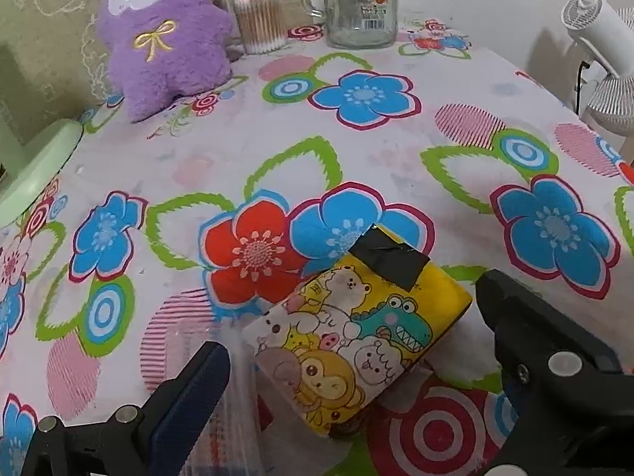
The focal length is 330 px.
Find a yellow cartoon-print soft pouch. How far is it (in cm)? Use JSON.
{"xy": [340, 340], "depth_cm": 10.9}
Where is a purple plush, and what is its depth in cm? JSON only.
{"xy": [163, 29], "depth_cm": 20.7}
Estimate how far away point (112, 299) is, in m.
0.146
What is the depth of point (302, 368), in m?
0.104
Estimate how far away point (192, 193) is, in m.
0.187
